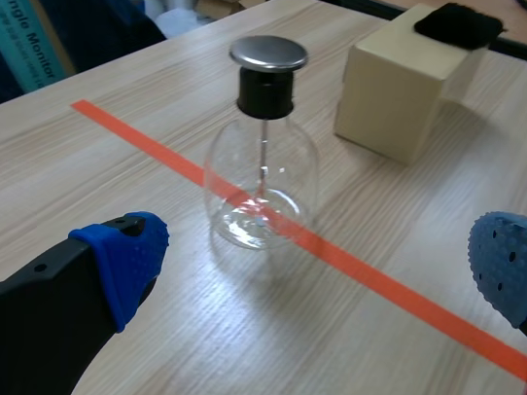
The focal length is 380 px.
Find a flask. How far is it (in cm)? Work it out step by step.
Location: (261, 166)
Edge pixels: (261, 36), (261, 248)
Span in pixels = 248 − 36 = 212 px
Actual span ≈ 15.9 cm
Depth = focal length × actual span / span in pixels = 380 × 15.9 / 212 = 28.5 cm
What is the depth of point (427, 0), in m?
0.782
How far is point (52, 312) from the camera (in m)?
0.072
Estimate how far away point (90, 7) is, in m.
0.543
